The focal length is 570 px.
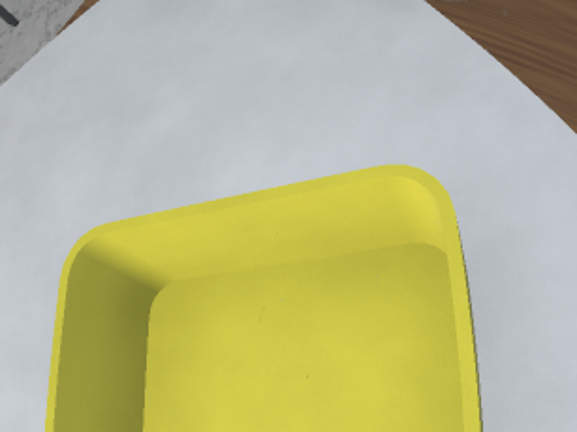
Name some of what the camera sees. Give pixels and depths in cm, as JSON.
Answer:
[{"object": "bin", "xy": [249, 378], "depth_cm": 21.9}]

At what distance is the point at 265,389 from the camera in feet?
0.703

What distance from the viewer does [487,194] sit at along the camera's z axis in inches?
8.55

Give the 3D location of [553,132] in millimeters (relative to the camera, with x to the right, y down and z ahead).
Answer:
(110, -34, 217)

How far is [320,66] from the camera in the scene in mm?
273

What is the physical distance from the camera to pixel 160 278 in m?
0.244

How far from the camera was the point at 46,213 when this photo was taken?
30.3 cm

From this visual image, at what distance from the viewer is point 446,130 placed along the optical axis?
0.770ft

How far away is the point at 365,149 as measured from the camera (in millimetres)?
245

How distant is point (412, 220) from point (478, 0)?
13.1 centimetres

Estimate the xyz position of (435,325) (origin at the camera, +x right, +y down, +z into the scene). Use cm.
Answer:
(5.4, 4.0, 20.2)

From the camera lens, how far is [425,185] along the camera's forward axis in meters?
0.164

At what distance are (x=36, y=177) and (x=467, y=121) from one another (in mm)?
245
